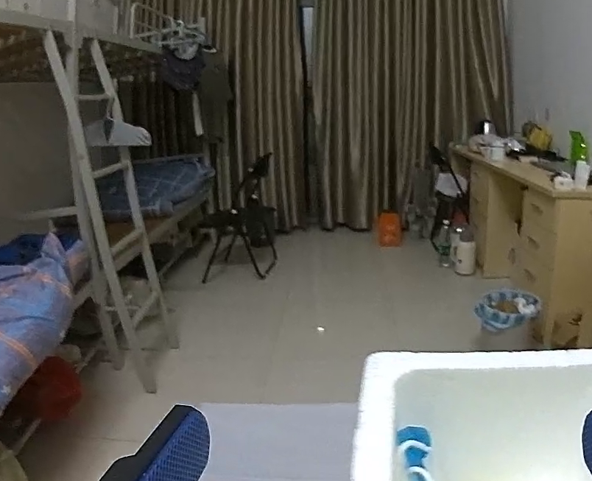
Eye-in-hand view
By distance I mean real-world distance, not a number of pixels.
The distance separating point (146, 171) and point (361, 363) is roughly 235 centimetres.
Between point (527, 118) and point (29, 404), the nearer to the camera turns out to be point (29, 404).
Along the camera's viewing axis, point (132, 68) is 300 centimetres out.
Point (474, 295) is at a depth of 241 centimetres.
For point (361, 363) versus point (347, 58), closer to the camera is point (361, 363).
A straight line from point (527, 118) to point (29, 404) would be 359 centimetres long.
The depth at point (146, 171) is 338 centimetres.
